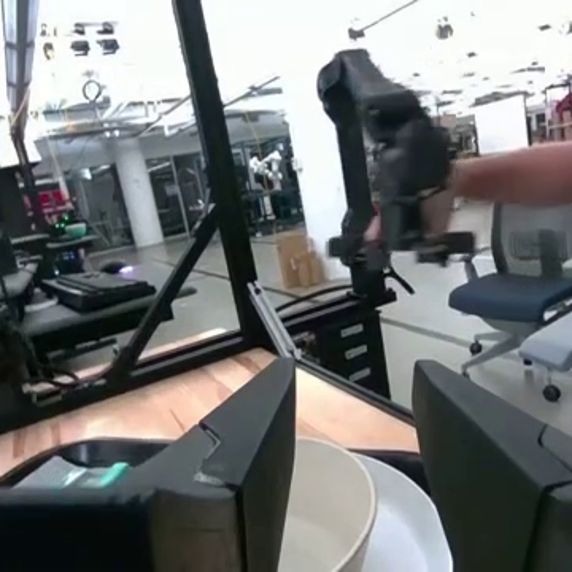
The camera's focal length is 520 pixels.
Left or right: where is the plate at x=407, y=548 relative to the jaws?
right
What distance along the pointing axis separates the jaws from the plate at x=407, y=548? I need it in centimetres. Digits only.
16.9
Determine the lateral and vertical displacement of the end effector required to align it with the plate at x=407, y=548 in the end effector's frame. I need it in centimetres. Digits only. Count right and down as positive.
[5.6, 22.7]
